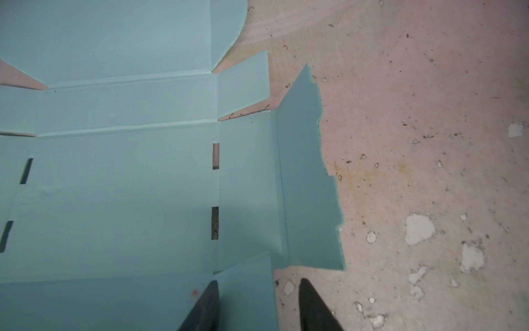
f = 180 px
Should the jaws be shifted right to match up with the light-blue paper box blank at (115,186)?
no
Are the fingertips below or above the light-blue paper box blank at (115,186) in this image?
below
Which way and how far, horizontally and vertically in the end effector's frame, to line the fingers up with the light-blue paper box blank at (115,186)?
left: 4.2 in, up: 0.8 in
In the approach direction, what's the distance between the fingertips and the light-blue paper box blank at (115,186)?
2.6 in
